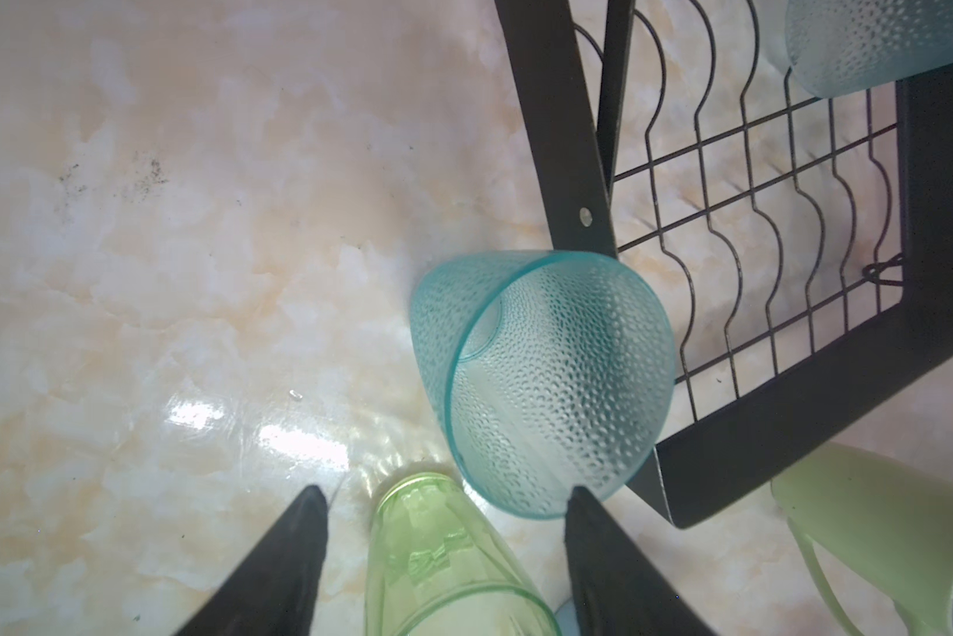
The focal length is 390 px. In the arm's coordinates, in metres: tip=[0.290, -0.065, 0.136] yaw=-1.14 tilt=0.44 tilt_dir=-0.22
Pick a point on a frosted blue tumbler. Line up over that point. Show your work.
Frosted blue tumbler: at (897, 5)
Where the gripper would land: (374, 355)
Gap right in the image ≈ 0.246 m
Gap up in the image ≈ 0.164 m
Image right, in the arm's axes = (cos(yaw), sin(yaw)) = (cos(-1.14), sin(-1.14)) = (0.418, -0.909)
Image up, in the arm's axes = (-sin(yaw), cos(yaw)) = (0.909, 0.418)
Move = gap right × image right + gap up × image up = 0.246 × (0.418, -0.909) + 0.164 × (0.909, 0.418) = (0.252, -0.155) m
Target = tip + move = (0.290, -0.065) + (0.252, -0.155) = (0.542, -0.220) m
Length of the move = √(0.252² + (-0.155)²) = 0.296 m
Lined up to begin with (within 0.02 m)? 0.296 ≥ 0.02, so no
